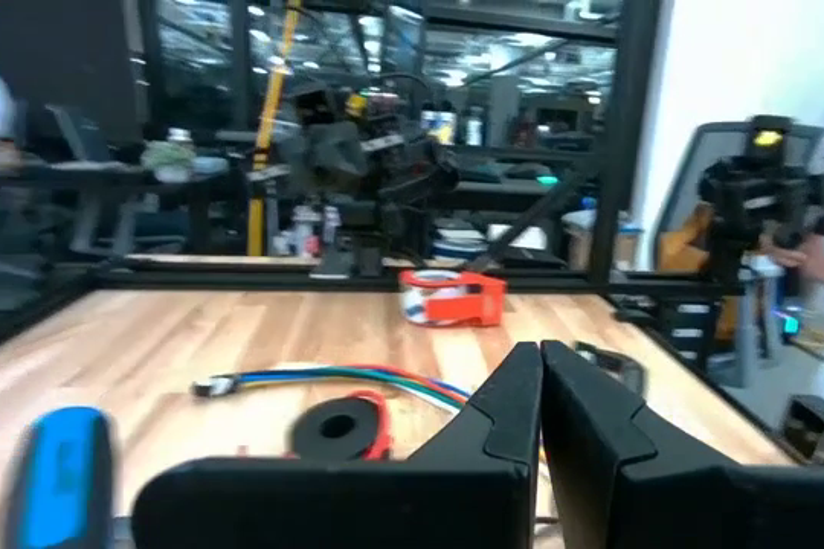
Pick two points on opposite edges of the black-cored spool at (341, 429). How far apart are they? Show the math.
Physical span: about 6.5 cm
Edges: (290, 429), (379, 429)
Span in the image = 379 - 290 = 89 px
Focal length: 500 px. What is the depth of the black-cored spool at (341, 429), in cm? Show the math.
Depth = focal length * physical span / span in the image = 500 * 6.5 / 89 = 36.5 cm
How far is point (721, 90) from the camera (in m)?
3.046
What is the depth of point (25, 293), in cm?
266.6
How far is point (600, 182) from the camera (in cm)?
76.2
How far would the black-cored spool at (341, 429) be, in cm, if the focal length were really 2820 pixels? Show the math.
Depth = focal length * physical span / span in the image = 2820 * 6.5 / 89 = 206.0 cm
